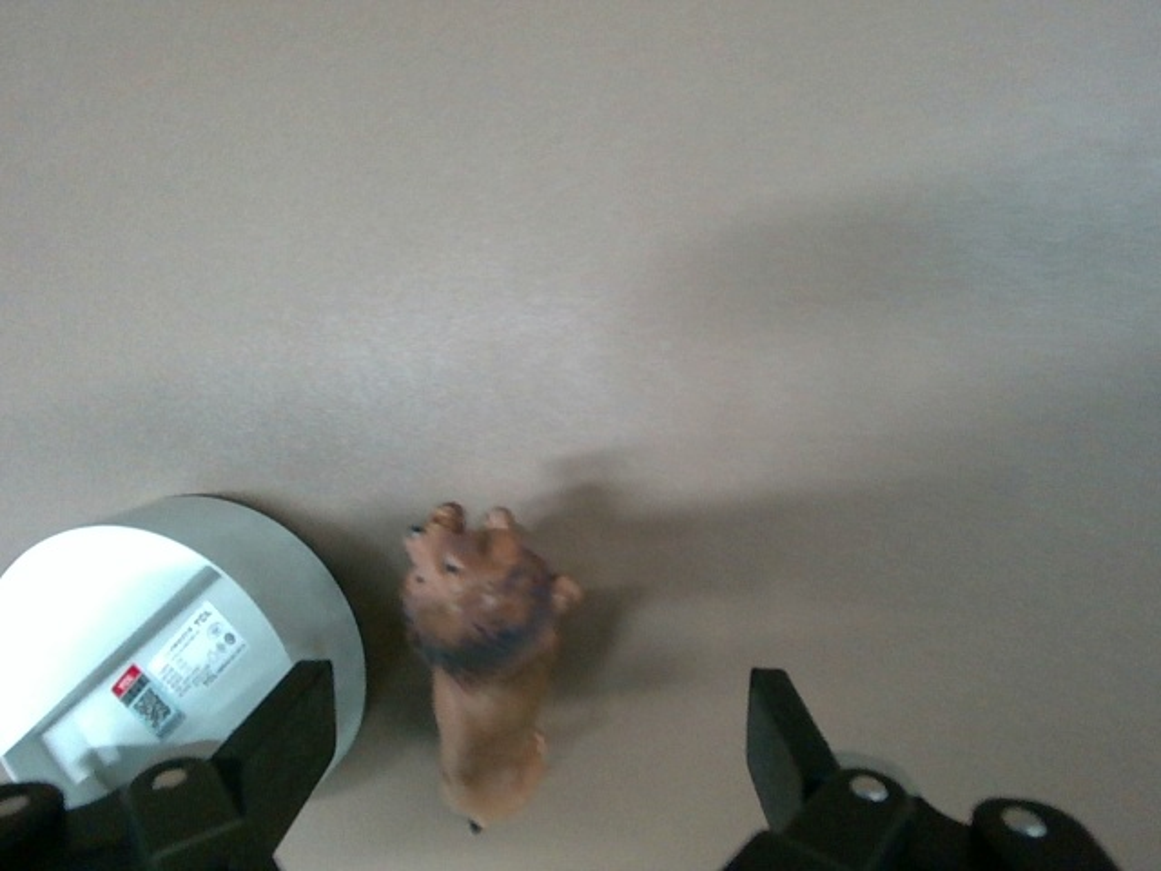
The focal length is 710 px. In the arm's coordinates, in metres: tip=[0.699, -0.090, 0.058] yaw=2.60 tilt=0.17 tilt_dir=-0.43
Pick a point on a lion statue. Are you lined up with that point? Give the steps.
Lion statue: pixel (483, 674)
Spot straight below the gripper: (553, 685)
Error right in the picture ≈ -0.012 m
Error up in the picture ≈ 0.010 m
Picture right, in the arm's axes = (cos(yaw), sin(yaw)) = (cos(2.60), sin(2.60)) = (-0.857, 0.516)
Picture up, in the arm's axes = (-sin(yaw), cos(yaw)) = (-0.516, -0.857)
Move = error right · picture right + error up · picture up = -0.012 · (-0.857, 0.516) + 0.010 · (-0.516, -0.857) = (0.005, -0.015) m
New position = tip + move = (0.699, -0.090) + (0.005, -0.015) = (0.704, -0.105) m
Distance to move = √(0.005² + (-0.015)²) = 0.016 m
Lined up (within 0.02 m)? 0.016 < 0.02, so yes
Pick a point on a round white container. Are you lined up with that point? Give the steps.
Round white container: pixel (164, 636)
Spot straight below the gripper: (553, 685)
Error right in the picture ≈ -0.131 m
Error up in the picture ≈ -0.003 m
Picture right, in the arm's axes = (cos(yaw), sin(yaw)) = (cos(2.60), sin(2.60)) = (-0.857, 0.516)
Picture up, in the arm's axes = (-sin(yaw), cos(yaw)) = (-0.516, -0.857)
Move = error right · picture right + error up · picture up = -0.131 · (-0.857, 0.516) + (-0.003) · (-0.516, -0.857) = (0.114, -0.065) m
New position = tip + move = (0.699, -0.090) + (0.114, -0.065) = (0.813, -0.155) m
Distance to move = √(0.114² + (-0.065)²) = 0.131 m
Lined up (within 0.02 m)? 0.131 ≥ 0.02, so no
